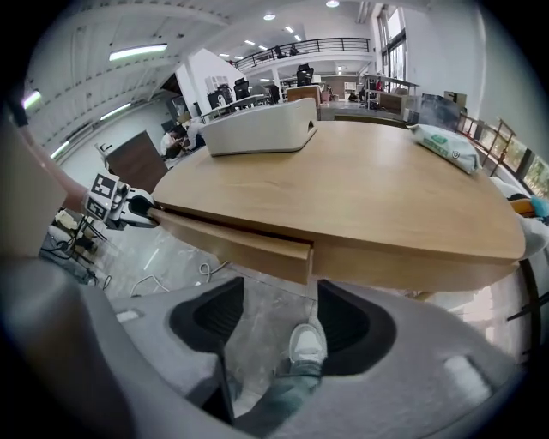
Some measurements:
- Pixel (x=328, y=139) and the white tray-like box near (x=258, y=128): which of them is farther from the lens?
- pixel (x=328, y=139)
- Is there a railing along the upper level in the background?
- Yes, a dark railing runs along the upper level in the background.
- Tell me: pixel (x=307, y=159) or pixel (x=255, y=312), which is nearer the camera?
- pixel (x=307, y=159)
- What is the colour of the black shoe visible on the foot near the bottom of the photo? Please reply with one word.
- White.
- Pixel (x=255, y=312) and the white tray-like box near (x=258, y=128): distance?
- 59.3 cm
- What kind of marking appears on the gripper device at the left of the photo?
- The device bears a square black-and-white marker pattern.
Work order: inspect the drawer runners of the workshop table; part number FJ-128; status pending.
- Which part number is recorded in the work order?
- The part number recorded in the work order is FJ-128.
